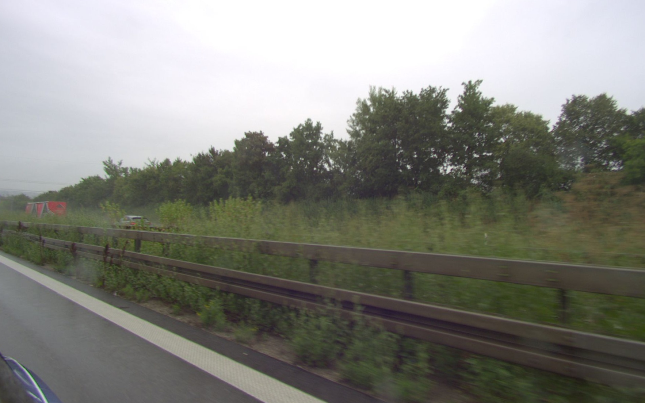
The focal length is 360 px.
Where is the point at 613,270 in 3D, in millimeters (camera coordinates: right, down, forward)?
(1941, 448, 2406)

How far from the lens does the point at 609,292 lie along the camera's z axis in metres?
2.43

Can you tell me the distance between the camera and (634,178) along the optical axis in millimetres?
22337

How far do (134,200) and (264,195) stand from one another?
35.7 m

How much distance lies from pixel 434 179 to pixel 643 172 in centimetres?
1436

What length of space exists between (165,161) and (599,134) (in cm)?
6737

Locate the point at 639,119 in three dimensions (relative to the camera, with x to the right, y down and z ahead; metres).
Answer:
(22.33, -5.60, 25.57)

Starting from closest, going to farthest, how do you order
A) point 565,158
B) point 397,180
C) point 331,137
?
point 565,158, point 397,180, point 331,137

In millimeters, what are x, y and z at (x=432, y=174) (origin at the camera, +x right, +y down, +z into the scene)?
(10025, -2388, 33155)

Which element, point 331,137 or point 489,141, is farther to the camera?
point 331,137

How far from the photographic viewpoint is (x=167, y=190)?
69.2 metres

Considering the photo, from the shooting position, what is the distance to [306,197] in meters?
41.5

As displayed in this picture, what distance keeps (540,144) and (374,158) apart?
14.2 m

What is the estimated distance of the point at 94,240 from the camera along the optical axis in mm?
9479

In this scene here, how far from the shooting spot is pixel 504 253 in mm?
3670

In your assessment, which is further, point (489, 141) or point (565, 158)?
point (489, 141)

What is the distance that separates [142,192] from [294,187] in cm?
4149

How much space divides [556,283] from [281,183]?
4513 centimetres

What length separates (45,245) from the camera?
11757mm

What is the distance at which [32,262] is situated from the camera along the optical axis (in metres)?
11.1

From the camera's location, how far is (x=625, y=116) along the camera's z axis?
25.5 m

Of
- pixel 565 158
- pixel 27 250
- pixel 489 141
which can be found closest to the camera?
pixel 27 250

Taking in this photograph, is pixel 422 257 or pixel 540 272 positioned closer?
pixel 540 272
